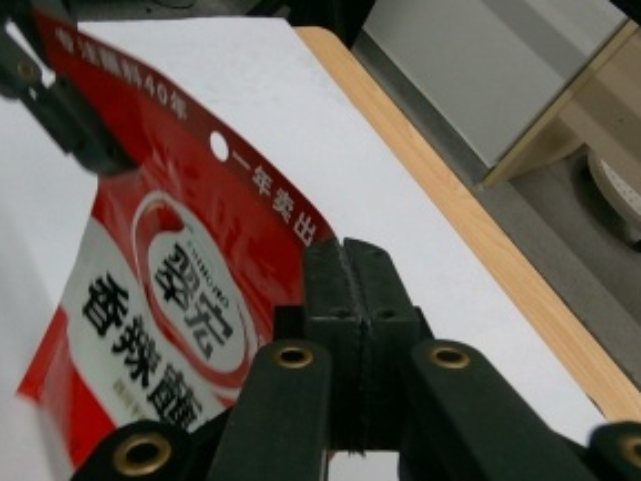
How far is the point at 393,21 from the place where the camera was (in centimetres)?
168.4

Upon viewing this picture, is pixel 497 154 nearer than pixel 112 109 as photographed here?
No

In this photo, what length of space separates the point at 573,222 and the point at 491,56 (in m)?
0.64

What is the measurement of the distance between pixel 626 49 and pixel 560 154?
0.64 meters

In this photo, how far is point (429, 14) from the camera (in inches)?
61.92

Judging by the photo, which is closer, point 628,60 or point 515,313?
point 515,313

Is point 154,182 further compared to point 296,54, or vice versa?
point 296,54

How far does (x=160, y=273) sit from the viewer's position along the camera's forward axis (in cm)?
18.6

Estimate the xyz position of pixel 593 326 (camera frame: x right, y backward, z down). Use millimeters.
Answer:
(781, -1407, 249)

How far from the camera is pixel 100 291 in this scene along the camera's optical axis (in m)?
0.21

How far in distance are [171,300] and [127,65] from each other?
0.09 m

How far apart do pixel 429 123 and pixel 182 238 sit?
1.61 meters

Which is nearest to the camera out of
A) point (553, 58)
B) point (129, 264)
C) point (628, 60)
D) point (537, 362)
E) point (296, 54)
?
point (129, 264)

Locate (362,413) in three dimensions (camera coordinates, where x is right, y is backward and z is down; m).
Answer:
(0.007, -0.081, 0.029)

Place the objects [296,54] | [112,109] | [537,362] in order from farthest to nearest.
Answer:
[296,54], [537,362], [112,109]

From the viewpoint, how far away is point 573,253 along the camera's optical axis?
157.7 centimetres

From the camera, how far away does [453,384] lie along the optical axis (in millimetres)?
65

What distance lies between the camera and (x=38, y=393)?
25.9cm

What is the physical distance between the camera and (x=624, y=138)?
4.198 feet

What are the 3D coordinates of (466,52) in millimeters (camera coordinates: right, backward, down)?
(450, -1513, -582)

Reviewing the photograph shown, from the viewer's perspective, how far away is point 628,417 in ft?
1.46

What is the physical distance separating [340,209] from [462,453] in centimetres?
39.0

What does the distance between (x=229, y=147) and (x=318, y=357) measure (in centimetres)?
8.0
